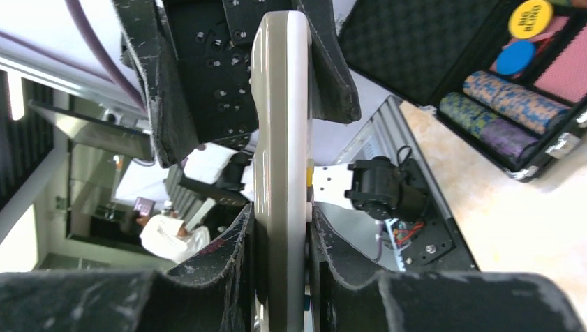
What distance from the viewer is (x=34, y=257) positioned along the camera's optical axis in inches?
165.41

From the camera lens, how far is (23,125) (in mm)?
3229

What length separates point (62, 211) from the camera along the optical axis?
4119mm

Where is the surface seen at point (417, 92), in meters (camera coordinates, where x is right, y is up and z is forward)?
(0.223, 0.132, 0.540)

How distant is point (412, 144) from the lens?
0.603m

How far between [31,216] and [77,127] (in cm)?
435.3

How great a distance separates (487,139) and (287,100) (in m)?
0.408

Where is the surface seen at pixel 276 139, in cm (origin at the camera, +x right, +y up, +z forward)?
(-0.6, 0.9, 10.0)

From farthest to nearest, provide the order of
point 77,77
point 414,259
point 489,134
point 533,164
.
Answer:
point 77,77 > point 414,259 > point 489,134 > point 533,164

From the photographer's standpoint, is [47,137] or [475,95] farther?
[47,137]

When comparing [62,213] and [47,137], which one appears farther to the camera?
[62,213]

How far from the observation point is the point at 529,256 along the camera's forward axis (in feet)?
1.176

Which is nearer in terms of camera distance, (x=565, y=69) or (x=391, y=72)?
(x=565, y=69)

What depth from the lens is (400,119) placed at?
66.2 cm

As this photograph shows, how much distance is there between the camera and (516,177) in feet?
1.195

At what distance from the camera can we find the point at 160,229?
2536 millimetres

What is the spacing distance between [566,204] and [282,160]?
0.400 meters

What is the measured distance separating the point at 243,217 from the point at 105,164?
4.661m

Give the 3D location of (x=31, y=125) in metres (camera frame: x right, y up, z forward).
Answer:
(-2.966, 0.455, 3.380)

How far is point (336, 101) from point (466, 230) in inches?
16.46

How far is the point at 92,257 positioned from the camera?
4.355 metres

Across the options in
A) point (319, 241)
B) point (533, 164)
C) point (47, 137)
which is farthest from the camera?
point (47, 137)

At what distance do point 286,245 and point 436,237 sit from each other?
1.466 ft
